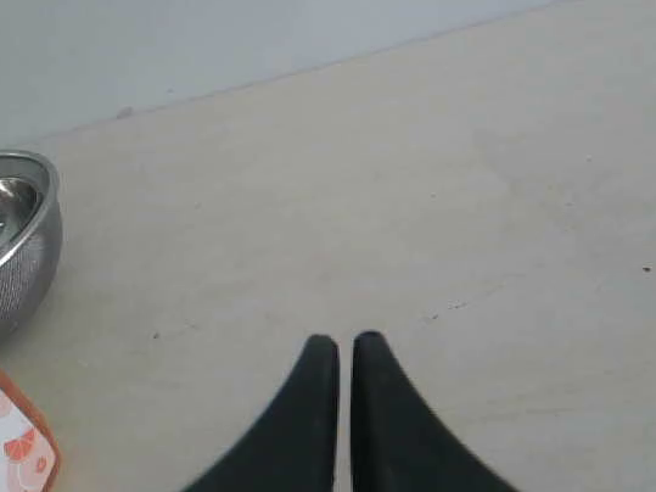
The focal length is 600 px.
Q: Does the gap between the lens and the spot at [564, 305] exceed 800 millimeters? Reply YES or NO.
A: NO.
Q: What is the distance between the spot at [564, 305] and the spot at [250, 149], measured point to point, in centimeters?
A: About 32.4 centimeters.
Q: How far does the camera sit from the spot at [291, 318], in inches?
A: About 14.5 inches.
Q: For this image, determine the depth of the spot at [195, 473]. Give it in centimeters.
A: About 30.5 centimeters.
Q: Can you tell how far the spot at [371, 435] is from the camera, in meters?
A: About 0.082 meters.
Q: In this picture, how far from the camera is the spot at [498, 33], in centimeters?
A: About 61.4 centimeters.
